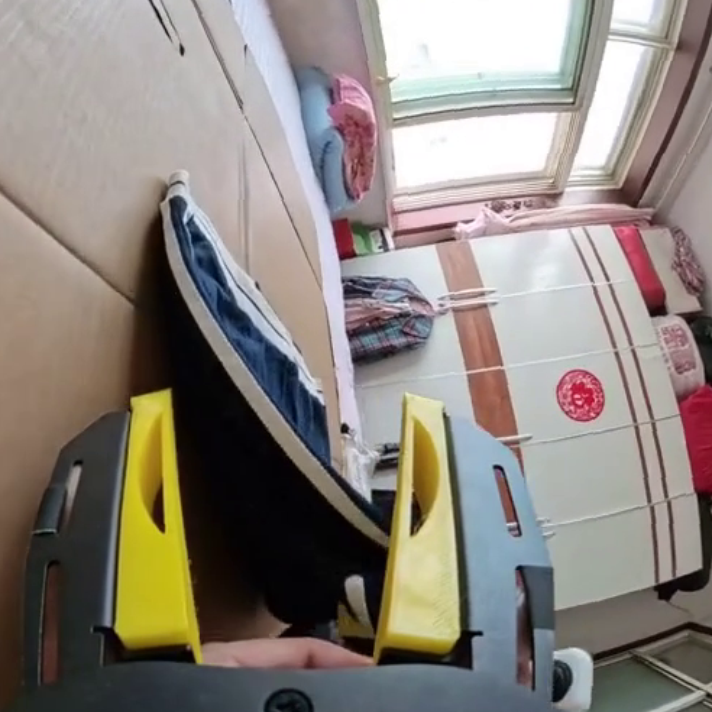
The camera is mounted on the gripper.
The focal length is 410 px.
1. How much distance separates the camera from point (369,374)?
375.2 centimeters, roughly.
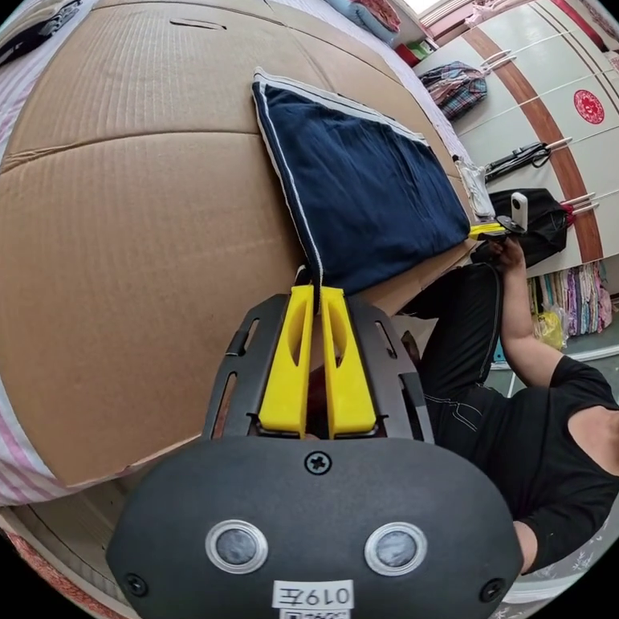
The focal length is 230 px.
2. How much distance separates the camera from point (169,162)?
21.1 centimeters, roughly.
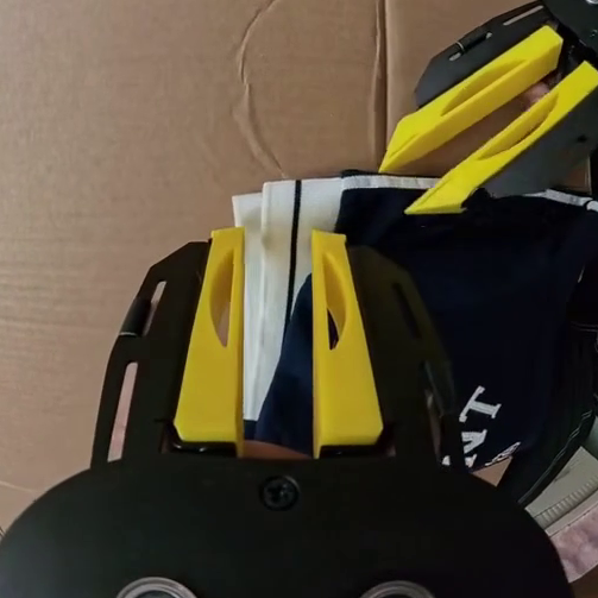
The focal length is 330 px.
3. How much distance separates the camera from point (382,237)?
26.8 centimeters, roughly.
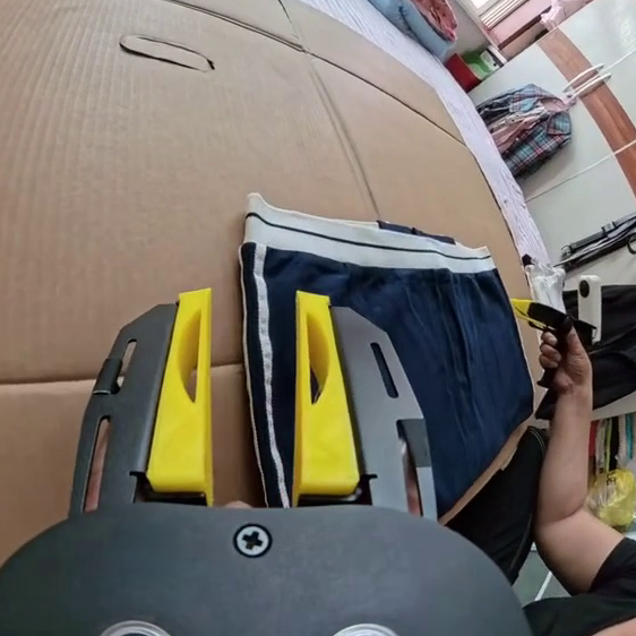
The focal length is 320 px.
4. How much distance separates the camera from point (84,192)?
23.9 centimeters, roughly.
